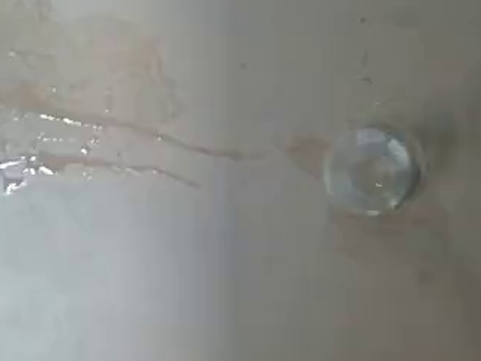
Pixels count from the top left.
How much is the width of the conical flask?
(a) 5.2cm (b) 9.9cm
b
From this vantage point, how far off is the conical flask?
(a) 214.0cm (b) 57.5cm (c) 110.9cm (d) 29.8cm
b
